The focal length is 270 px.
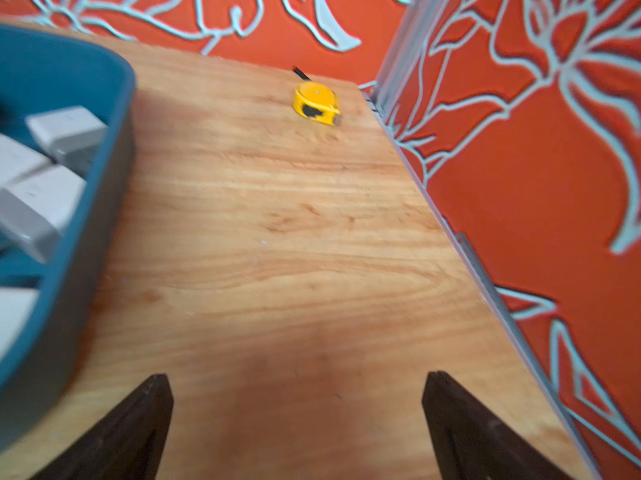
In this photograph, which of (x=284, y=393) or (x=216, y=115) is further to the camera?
(x=216, y=115)

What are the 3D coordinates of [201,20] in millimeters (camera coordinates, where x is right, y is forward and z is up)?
(-163, 347, 280)

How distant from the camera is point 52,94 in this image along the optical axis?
18.9 centimetres

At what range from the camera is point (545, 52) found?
0.28 meters

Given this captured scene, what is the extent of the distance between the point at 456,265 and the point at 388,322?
10.7cm

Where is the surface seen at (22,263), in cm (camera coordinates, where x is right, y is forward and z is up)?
(-17.2, 14.1, -1.3)

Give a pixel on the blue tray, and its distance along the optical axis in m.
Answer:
(103, 175), 0.126 m

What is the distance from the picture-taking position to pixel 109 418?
0.225ft

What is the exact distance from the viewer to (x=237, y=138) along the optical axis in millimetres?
272

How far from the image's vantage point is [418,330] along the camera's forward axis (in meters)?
0.21

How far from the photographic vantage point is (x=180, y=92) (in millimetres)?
288

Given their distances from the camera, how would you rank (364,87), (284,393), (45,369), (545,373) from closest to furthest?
(45,369)
(284,393)
(545,373)
(364,87)

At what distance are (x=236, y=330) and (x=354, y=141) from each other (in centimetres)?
26.5

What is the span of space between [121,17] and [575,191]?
536mm

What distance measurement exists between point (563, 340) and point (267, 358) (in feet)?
0.88

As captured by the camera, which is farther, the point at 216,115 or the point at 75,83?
the point at 216,115

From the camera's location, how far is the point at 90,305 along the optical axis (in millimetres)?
142

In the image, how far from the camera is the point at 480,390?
0.648 ft
